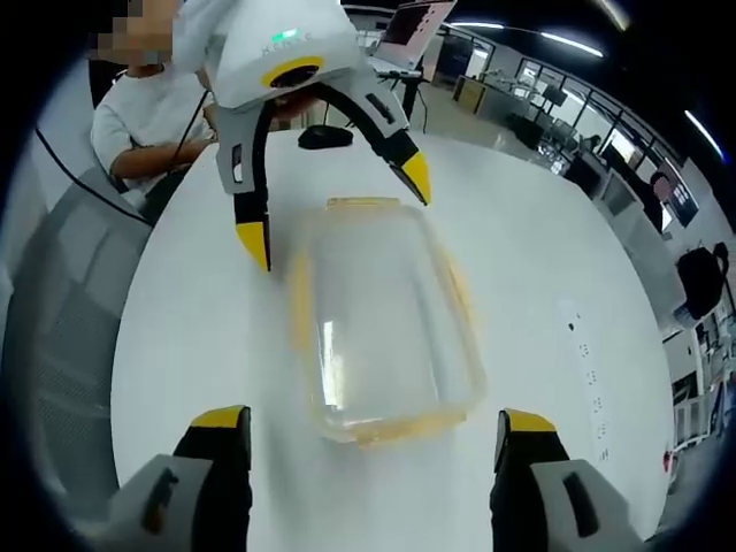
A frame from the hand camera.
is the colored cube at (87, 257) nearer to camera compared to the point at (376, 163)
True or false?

No colored cube in this image.

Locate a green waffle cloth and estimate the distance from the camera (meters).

No green waffle cloth in this image.

